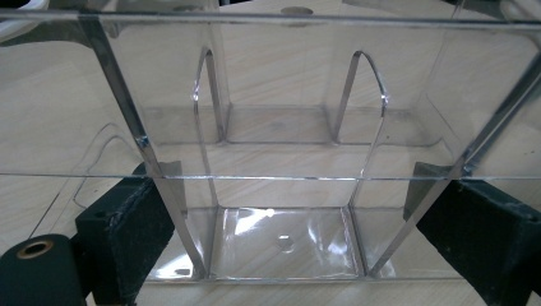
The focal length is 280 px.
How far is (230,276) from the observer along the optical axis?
0.129 metres

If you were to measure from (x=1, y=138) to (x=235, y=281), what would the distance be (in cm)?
10.0

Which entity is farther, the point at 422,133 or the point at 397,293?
the point at 397,293

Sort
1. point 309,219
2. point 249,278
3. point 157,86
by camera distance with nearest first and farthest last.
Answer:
point 157,86
point 249,278
point 309,219

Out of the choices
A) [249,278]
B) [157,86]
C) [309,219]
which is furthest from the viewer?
[309,219]

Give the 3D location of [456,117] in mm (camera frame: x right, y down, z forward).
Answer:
(43, -8, 64)

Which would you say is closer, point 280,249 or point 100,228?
point 100,228

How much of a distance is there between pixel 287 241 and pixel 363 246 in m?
0.039

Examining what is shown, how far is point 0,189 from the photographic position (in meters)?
0.175

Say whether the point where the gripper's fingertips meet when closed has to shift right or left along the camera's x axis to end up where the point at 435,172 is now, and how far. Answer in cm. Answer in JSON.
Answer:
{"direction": "right", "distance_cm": 3.5}

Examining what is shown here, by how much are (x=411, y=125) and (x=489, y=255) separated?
4.0 centimetres

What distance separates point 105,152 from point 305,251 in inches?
4.32

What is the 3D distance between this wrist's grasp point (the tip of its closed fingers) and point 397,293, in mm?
83

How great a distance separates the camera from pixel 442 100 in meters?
0.062

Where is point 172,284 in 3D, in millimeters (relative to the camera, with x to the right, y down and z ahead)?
(-47, 63, 132)

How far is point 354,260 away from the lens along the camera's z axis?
13.6cm

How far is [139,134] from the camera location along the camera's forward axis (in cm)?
6.6

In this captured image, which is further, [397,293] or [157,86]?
[397,293]

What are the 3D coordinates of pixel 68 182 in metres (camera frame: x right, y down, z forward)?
(-0.132, 0.019, 0.179)

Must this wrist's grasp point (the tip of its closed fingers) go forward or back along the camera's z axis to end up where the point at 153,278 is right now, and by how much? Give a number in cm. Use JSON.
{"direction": "forward", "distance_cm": 2.3}

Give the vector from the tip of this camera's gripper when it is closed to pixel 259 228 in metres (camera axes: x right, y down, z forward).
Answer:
(-0.016, 0.036, 0.045)

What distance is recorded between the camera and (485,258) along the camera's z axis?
0.235 ft

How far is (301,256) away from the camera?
0.462 feet

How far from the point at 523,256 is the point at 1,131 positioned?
0.403 feet

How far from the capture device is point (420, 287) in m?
0.136

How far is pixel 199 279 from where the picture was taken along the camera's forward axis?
12.7 centimetres

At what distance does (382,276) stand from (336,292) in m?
0.026
